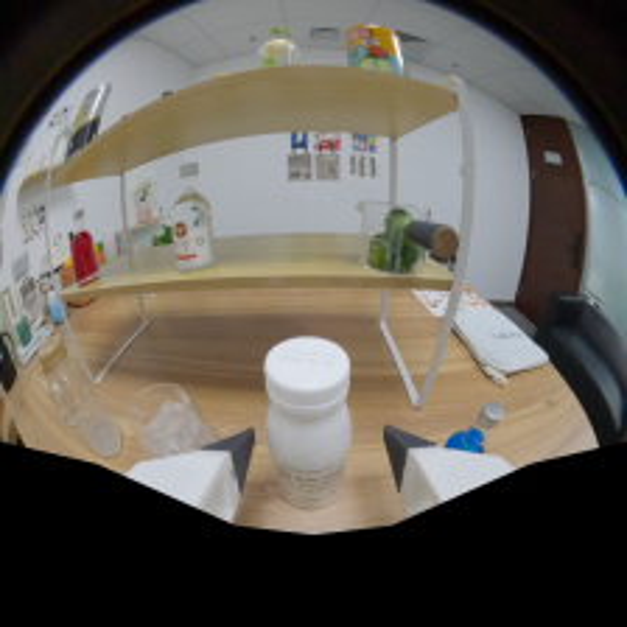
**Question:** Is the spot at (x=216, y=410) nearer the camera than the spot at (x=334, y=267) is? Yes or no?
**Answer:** No.

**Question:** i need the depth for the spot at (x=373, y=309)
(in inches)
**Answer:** 19.0 in.

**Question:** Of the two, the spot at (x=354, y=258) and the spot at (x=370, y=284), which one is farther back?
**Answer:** The spot at (x=354, y=258).

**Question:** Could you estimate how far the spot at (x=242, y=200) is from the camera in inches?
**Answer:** 70.7 in.

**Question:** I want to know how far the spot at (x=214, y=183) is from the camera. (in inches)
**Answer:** 67.4 in.

